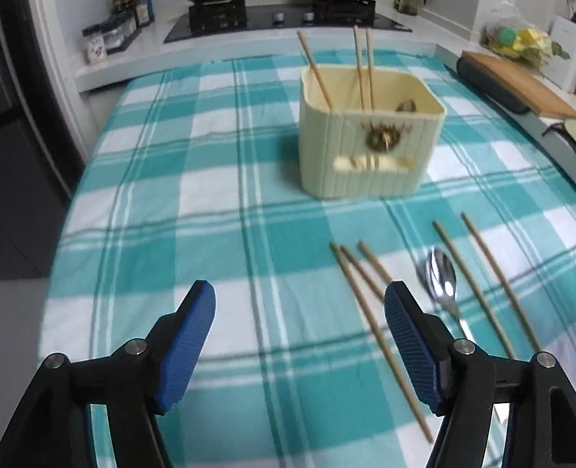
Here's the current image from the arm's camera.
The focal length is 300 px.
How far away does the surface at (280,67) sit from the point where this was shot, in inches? 24.3 inches
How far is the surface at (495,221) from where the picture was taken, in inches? 13.4 inches
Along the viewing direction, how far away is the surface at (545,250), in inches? 12.0 inches
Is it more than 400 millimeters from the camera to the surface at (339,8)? yes
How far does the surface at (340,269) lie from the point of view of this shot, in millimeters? 305 millimeters
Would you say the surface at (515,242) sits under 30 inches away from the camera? yes
